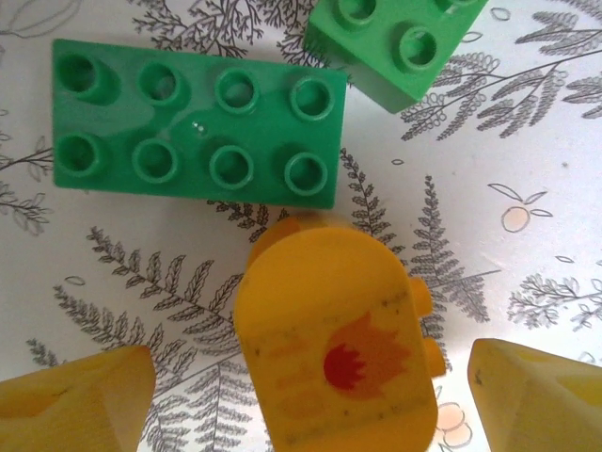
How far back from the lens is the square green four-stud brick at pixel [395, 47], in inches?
3.2 in from the camera.

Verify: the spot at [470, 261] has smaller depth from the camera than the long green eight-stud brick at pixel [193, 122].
no

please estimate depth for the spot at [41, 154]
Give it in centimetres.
Roughly 9.7 cm from the viewpoint.

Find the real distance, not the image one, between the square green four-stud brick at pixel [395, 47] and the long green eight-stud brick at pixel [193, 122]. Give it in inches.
Around 1.9 in, point to point.

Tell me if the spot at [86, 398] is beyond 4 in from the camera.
no

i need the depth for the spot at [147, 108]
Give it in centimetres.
I'd estimate 7.9 cm.

